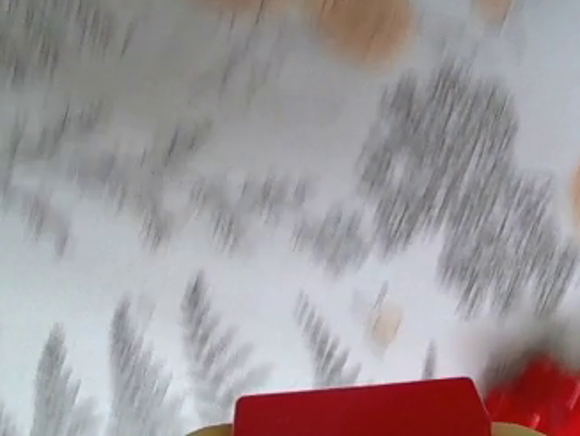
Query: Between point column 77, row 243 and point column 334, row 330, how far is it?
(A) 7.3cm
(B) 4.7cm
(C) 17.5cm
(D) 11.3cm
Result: A
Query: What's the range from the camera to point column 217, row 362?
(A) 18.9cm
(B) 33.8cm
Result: A
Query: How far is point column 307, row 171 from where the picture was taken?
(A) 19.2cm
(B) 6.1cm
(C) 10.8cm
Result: A
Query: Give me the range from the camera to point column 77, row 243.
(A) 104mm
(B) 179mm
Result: B
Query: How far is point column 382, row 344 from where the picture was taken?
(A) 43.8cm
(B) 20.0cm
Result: B
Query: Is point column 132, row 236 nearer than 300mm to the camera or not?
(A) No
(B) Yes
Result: B
